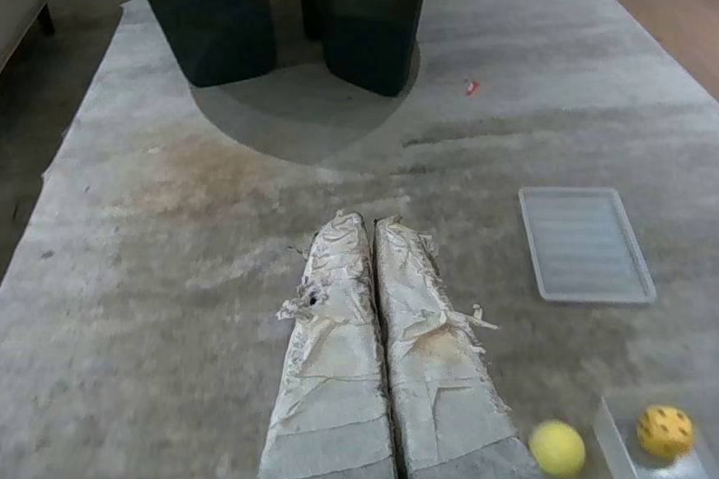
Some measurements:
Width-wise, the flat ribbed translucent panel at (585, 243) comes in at 0.187 m.
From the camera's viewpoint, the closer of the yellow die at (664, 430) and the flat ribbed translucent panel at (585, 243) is the yellow die.
